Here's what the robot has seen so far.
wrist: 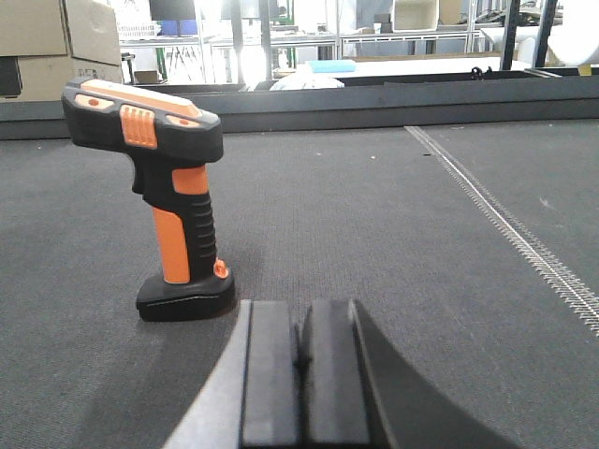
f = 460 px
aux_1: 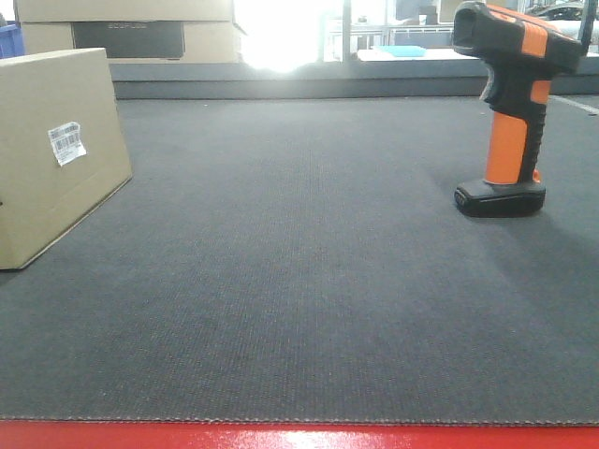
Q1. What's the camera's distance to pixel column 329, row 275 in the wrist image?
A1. It's roughly 42.3 cm from the lens.

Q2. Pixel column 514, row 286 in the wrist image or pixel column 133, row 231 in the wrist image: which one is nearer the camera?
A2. pixel column 514, row 286 in the wrist image

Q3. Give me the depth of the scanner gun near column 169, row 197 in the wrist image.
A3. Close to 34.3 cm.

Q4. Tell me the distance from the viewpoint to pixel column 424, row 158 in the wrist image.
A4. 74.9 cm, roughly.

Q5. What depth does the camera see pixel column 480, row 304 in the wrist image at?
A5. 37.6 cm, roughly.

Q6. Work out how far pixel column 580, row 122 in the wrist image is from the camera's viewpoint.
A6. Its depth is about 91.0 cm.

